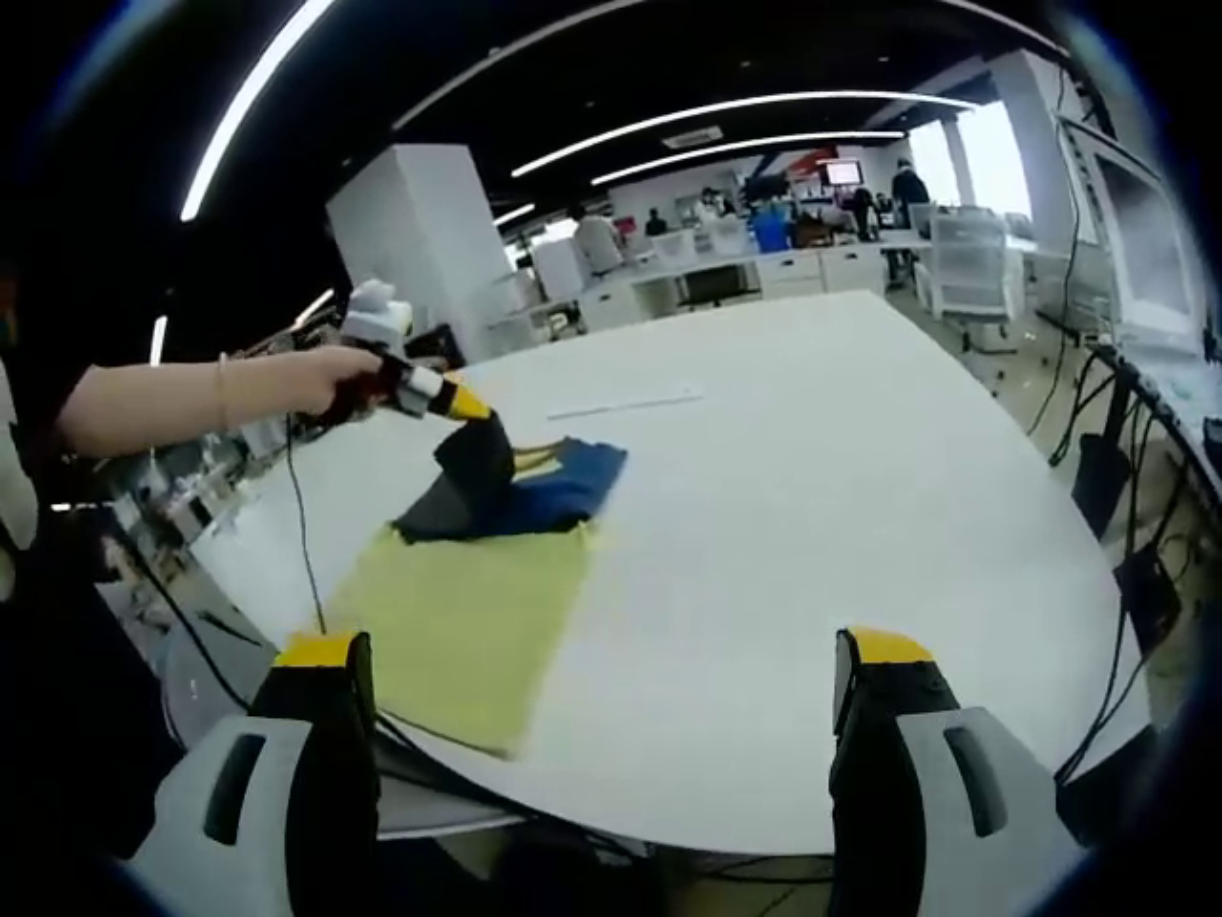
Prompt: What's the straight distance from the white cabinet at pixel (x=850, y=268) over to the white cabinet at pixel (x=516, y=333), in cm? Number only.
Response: 261

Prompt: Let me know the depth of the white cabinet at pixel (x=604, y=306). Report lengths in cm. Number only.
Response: 250

